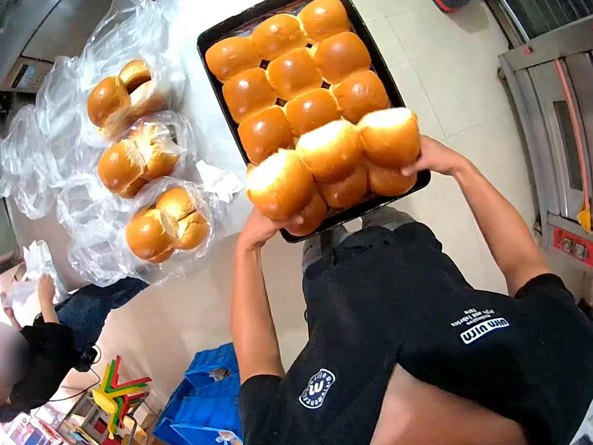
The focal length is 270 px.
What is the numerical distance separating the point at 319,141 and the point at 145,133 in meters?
0.421

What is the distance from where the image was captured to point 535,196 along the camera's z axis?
1.224m

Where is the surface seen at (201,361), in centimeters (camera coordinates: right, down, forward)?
(-66.9, 95.2, 162.3)

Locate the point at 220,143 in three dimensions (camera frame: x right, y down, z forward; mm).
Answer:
(-206, -206, 686)

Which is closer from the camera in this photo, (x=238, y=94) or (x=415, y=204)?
(x=238, y=94)

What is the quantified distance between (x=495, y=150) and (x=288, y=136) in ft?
4.358

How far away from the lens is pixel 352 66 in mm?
520

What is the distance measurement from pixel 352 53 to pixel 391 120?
0.207 metres

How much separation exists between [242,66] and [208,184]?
1.025 feet

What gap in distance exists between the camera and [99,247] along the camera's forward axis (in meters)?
0.747

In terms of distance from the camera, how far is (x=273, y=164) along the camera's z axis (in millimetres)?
470

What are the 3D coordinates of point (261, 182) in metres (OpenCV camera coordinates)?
(-0.062, -0.069, 0.473)

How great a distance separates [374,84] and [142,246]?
2.097ft

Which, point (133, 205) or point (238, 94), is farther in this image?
point (133, 205)

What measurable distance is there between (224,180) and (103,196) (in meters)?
0.404

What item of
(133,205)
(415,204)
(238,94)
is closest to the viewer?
(238,94)

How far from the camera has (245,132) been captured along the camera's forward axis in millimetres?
589

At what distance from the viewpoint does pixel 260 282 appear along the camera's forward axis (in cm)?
53.9

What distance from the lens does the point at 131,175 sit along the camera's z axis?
0.557 meters

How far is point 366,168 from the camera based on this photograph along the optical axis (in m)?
0.553

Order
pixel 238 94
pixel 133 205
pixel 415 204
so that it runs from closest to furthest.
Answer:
pixel 238 94
pixel 133 205
pixel 415 204

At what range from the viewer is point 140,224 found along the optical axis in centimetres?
55.9
